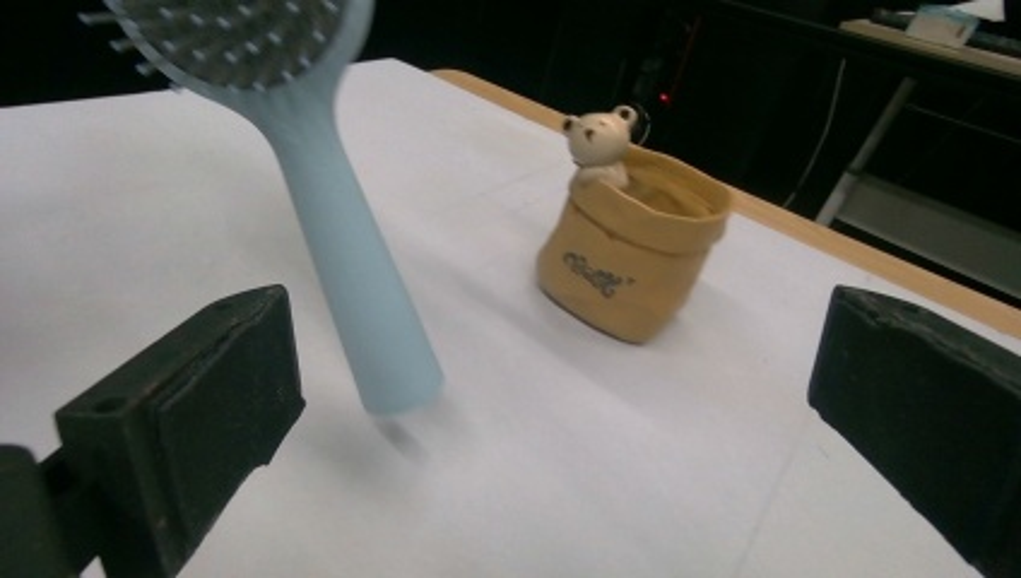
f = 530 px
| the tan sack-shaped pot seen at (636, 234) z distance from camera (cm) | 23.5 |
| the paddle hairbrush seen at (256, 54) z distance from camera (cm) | 13.8 |
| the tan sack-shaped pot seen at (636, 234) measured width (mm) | 72 |
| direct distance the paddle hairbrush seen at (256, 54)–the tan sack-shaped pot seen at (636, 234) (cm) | 16.2 |
